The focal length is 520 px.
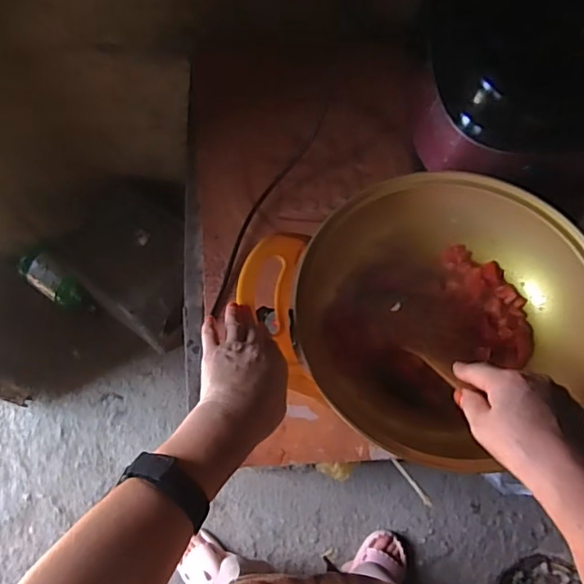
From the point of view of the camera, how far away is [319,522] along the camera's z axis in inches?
50.99

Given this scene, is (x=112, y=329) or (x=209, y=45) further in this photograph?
(x=112, y=329)

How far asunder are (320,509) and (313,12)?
42.58 inches

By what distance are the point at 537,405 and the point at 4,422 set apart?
1.37 meters

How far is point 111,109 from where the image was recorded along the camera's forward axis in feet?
3.33

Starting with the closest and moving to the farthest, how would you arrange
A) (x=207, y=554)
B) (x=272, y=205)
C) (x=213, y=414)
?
1. (x=213, y=414)
2. (x=272, y=205)
3. (x=207, y=554)

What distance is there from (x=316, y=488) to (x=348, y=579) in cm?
98.4

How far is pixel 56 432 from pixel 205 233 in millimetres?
914

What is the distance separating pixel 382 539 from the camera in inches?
49.72

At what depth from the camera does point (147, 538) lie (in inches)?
12.84

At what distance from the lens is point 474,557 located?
130.8cm

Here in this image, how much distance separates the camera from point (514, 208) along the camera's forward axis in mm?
670

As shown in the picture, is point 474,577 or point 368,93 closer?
point 368,93

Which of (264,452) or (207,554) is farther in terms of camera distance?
(207,554)

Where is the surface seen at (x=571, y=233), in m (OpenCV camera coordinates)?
(0.312, -0.061, 0.648)

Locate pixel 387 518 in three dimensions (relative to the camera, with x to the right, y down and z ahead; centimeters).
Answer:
(23.8, 58.6, 131.5)

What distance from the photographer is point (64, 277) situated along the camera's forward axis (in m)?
1.37

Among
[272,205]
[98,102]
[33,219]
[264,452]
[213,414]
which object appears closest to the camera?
[213,414]

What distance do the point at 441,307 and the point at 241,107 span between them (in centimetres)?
43.7

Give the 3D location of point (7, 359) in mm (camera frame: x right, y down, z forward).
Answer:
(-801, 192, 1366)

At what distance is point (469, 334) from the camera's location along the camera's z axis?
655 millimetres

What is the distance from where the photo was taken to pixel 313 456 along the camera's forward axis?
0.64m

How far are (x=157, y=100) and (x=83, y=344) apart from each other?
0.72 meters
